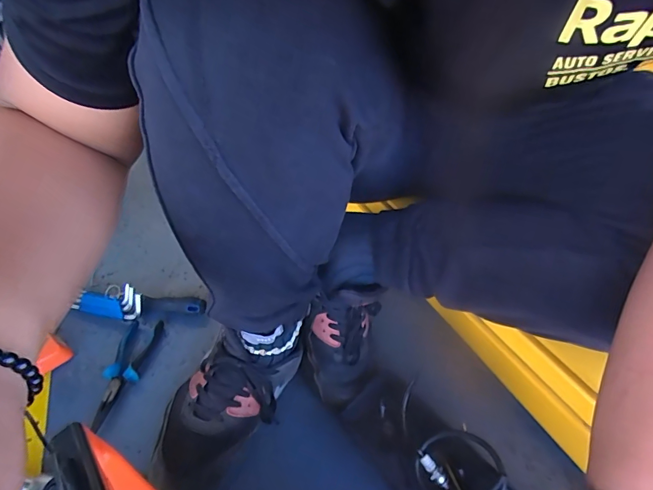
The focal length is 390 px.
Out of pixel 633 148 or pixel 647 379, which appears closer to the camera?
pixel 647 379

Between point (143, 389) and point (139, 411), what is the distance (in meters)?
0.032

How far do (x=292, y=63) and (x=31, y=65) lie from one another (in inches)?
7.05

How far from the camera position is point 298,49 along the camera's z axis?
199 millimetres

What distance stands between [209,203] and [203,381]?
29.7 cm

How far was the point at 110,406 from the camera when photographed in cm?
49.9

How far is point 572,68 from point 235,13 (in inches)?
7.00

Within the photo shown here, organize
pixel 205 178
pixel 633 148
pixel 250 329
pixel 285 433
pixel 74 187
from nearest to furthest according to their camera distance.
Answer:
pixel 205 178 → pixel 74 187 → pixel 633 148 → pixel 250 329 → pixel 285 433

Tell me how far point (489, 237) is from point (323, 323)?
22.7cm

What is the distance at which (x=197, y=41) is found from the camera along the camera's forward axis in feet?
0.624

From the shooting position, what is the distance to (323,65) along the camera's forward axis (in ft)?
0.700

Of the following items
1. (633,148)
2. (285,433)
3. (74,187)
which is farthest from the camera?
(285,433)

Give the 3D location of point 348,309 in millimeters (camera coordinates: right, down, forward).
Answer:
(27, 80, 490)

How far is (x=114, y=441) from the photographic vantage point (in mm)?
474

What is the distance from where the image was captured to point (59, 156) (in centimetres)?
28.4

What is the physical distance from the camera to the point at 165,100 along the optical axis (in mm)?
210

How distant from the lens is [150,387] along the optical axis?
54.1cm

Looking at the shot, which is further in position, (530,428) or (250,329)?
(530,428)

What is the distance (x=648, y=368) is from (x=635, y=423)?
1.19 inches

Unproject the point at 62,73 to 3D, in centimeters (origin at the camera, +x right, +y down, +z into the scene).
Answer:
(-16.2, -10.5, 24.1)

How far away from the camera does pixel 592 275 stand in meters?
0.307

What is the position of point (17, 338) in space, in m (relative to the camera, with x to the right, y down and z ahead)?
(-0.159, 0.049, 0.203)

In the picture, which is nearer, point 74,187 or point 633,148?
point 74,187
